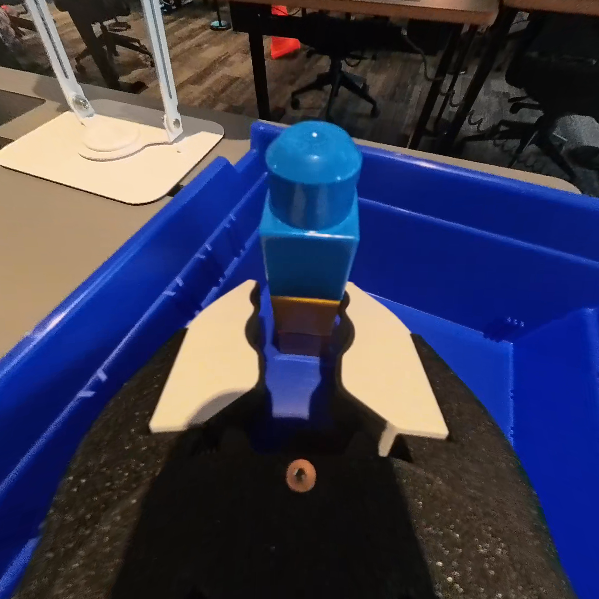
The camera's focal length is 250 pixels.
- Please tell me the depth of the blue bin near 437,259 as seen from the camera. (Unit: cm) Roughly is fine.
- 15 centimeters
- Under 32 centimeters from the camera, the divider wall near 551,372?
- Yes
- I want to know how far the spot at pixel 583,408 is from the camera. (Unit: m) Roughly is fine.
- 0.12 meters
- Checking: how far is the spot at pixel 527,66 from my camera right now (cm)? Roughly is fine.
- 125 centimeters
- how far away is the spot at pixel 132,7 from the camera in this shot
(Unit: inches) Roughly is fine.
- 128 inches
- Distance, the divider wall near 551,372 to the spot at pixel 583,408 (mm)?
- 26 millimeters
